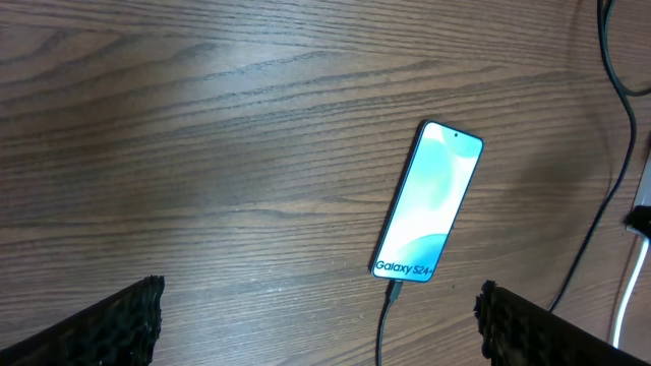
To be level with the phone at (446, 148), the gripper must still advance 0.220 m.
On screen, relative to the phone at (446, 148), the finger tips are lower.
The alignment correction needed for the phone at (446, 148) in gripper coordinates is 0.112 m right and 0.034 m down.
